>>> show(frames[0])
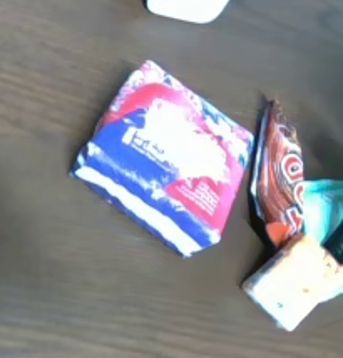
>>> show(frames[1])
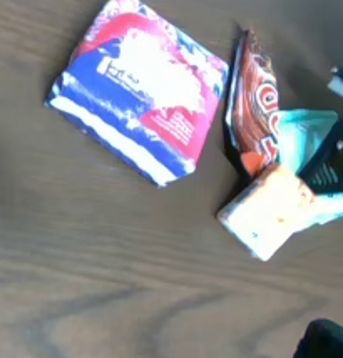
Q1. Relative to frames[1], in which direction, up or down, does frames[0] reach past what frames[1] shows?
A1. up

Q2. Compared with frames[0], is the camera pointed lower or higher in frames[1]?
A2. lower

